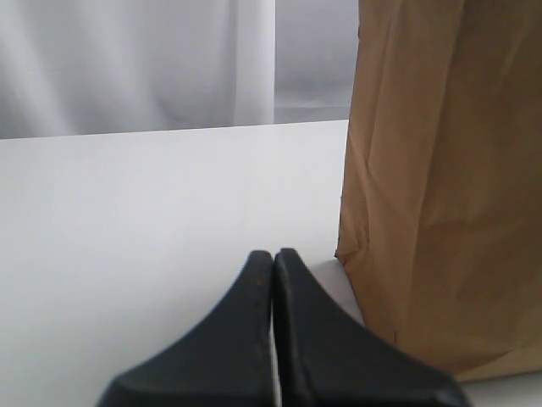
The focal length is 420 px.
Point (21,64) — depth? 24.4 inches.
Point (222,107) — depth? 27.0 inches.
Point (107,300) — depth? 14.1 inches.
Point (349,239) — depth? 13.5 inches.
